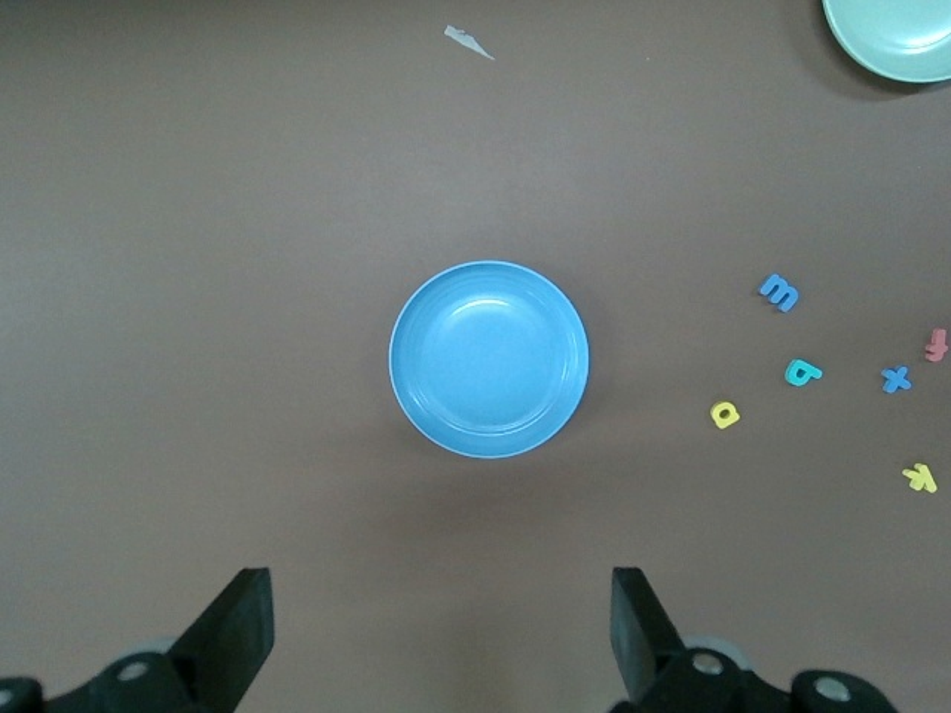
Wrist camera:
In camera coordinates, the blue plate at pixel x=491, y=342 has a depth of 0.586 m.
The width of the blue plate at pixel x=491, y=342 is 0.196 m.
